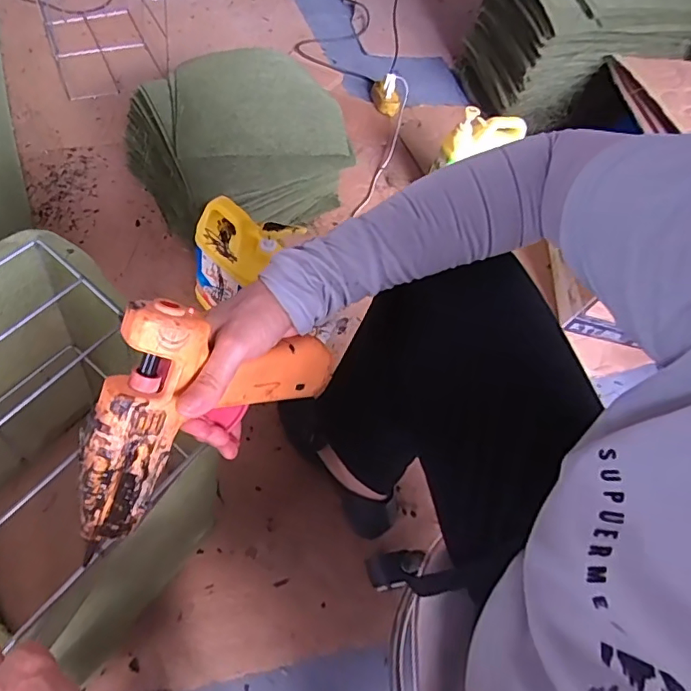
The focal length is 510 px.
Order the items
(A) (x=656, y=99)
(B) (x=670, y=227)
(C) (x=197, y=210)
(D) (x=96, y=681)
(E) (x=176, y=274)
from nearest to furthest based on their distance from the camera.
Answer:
(B) (x=670, y=227), (D) (x=96, y=681), (C) (x=197, y=210), (E) (x=176, y=274), (A) (x=656, y=99)

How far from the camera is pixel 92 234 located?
0.946m

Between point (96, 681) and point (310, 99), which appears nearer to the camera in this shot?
point (96, 681)

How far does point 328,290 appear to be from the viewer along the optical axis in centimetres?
36.2

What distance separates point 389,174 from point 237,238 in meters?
0.568

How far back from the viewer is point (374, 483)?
74.2cm

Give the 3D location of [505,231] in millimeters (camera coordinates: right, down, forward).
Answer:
(114, -88, 401)

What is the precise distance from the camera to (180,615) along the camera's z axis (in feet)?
2.335

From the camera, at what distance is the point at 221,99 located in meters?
0.893

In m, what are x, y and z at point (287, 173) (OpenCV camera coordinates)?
(-0.107, -0.316, 0.901)

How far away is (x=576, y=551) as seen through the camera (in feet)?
1.047

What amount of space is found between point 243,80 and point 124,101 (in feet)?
1.353

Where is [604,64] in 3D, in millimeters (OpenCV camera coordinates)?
(579, -651, 1223)

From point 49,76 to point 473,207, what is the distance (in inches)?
51.15

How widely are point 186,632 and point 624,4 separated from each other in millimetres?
1410

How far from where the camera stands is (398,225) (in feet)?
1.217

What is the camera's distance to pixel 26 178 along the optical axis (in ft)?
3.174

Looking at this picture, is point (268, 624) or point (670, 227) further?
point (268, 624)

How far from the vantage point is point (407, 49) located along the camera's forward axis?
1.565 meters

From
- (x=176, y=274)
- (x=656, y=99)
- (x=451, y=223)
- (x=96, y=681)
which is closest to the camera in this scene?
(x=451, y=223)

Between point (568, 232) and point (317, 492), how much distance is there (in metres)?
0.586

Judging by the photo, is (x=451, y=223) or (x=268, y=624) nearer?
(x=451, y=223)

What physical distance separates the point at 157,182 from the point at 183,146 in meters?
0.122
